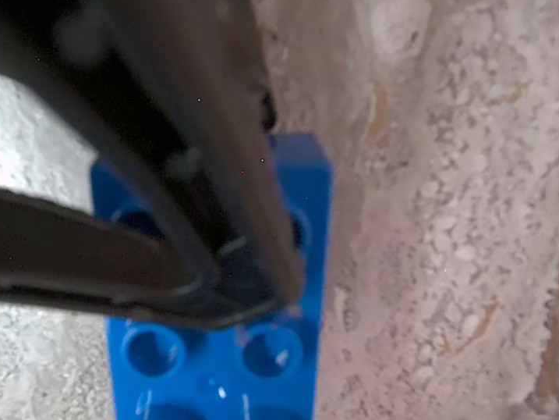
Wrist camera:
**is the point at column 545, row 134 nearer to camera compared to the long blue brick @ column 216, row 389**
Nope.

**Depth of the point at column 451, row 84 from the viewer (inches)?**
4.2 inches.

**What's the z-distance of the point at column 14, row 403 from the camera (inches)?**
4.8 inches.

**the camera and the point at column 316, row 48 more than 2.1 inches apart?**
Yep.

